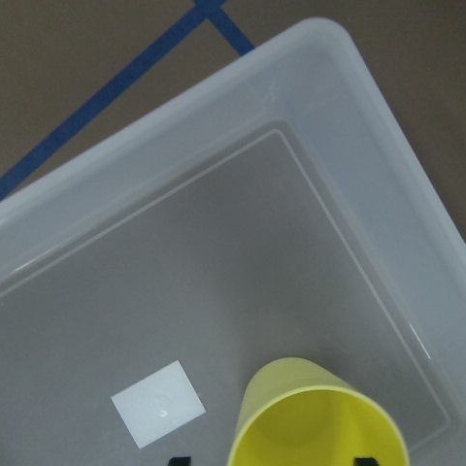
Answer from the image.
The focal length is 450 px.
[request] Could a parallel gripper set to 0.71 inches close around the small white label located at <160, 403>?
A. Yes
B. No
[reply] B
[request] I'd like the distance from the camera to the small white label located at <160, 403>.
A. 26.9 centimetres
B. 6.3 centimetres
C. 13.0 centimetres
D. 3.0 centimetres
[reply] A
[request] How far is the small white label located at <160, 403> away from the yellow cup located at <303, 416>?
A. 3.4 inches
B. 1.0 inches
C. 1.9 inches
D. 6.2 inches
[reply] A
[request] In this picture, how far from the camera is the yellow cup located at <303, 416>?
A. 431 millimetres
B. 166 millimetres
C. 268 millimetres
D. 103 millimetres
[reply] C
